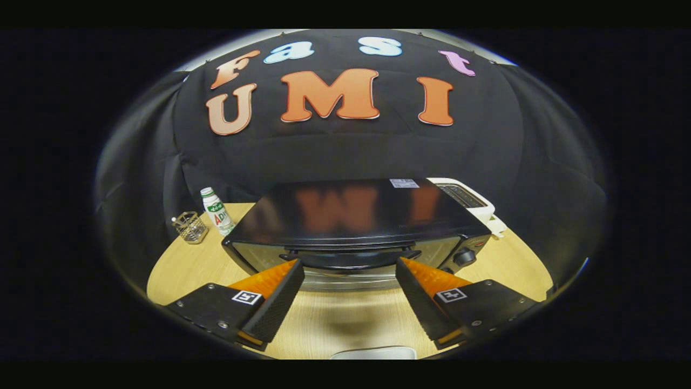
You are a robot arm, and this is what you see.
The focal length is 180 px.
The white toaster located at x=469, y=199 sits 37 centimeters from the camera.
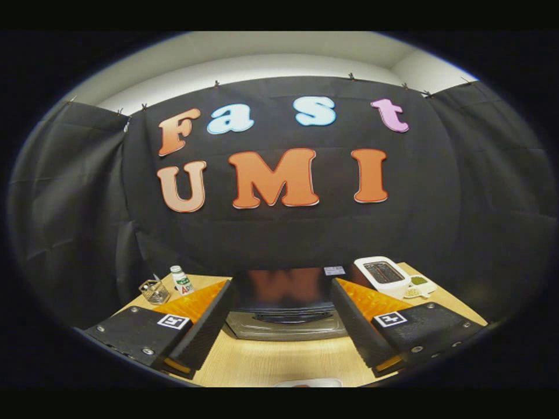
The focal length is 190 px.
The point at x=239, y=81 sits 74 centimeters from the camera.
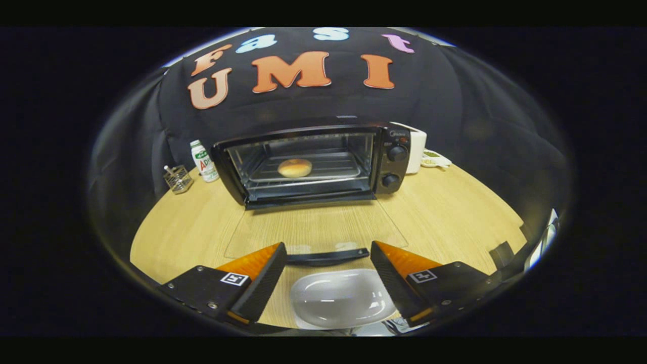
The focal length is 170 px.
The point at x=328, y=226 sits 31 centimeters from the camera.
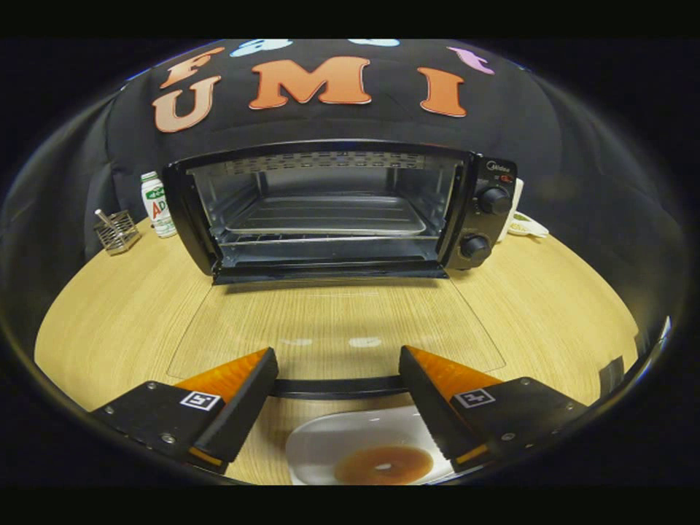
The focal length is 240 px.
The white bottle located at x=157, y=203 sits 38 centimeters from the camera.
